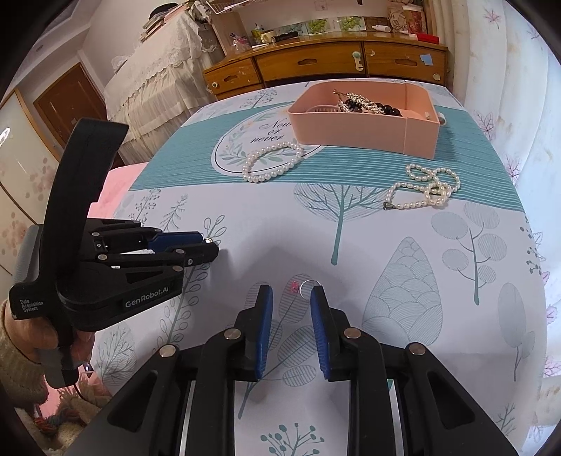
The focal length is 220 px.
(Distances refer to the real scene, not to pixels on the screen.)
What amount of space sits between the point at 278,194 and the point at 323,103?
0.651ft

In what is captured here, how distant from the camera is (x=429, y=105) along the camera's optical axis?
188 millimetres

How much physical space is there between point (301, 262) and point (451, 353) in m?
0.14

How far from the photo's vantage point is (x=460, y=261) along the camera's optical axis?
132mm

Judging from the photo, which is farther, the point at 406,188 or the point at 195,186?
the point at 195,186

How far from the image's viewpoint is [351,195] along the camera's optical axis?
7.68 inches

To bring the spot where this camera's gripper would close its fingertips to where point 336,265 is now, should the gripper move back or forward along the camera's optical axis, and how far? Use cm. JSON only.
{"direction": "forward", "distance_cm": 3.4}

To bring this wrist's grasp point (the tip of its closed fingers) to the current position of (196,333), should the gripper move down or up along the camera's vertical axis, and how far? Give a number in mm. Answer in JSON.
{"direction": "down", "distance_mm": 43}

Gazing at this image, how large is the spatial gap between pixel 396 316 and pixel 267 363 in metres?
0.10

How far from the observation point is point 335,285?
0.15m

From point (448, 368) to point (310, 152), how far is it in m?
0.26

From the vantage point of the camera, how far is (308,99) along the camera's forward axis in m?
0.27

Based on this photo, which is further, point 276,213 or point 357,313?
point 276,213

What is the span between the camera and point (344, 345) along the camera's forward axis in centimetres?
7.7

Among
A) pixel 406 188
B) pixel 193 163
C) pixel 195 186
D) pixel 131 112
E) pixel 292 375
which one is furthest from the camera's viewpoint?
pixel 131 112

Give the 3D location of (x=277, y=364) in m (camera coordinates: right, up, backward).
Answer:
(-0.009, -0.087, -0.134)

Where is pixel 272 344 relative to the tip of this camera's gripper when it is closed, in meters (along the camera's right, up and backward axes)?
(-0.014, -0.038, -0.014)

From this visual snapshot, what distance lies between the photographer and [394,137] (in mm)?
195

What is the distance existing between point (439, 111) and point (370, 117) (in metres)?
0.19

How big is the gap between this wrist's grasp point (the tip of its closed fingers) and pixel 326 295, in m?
0.03

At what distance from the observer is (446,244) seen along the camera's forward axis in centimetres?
14.3

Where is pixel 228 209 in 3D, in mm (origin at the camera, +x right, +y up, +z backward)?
(-67, 35, -229)

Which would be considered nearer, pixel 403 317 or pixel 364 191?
pixel 403 317

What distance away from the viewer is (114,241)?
13.3 cm

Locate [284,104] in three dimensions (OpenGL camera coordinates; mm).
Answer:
(-11, 261, -355)

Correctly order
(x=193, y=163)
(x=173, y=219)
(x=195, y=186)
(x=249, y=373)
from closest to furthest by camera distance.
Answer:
(x=249, y=373) < (x=173, y=219) < (x=195, y=186) < (x=193, y=163)

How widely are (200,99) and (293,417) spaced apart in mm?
1426
